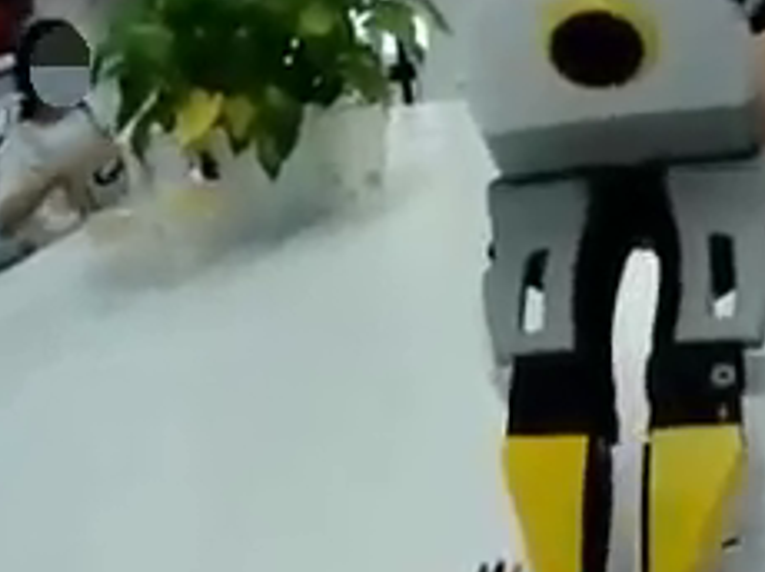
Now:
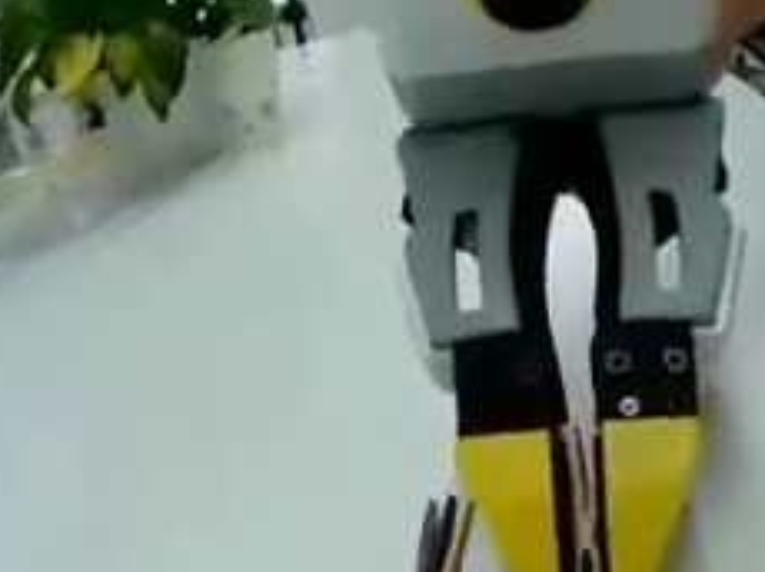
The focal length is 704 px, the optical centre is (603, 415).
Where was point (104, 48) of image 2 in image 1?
[223, 106]
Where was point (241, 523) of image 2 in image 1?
[320, 557]
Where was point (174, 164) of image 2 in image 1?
[281, 221]
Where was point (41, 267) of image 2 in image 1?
[148, 300]
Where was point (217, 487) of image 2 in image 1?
[303, 524]
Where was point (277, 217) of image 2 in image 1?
[375, 286]
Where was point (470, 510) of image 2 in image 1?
[517, 570]
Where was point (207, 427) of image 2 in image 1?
[298, 471]
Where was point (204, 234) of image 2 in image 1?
[306, 293]
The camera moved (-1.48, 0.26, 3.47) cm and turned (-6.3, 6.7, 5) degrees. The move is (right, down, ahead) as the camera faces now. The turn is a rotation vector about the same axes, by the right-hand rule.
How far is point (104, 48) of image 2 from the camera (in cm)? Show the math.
Match in image 1: (223, 106)
Lens distortion: too large to triangulate
Depth ≈ 41.2 cm
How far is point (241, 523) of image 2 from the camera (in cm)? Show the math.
Match in image 1: (320, 557)
Lens distortion: too large to triangulate
Depth ≈ 19.3 cm
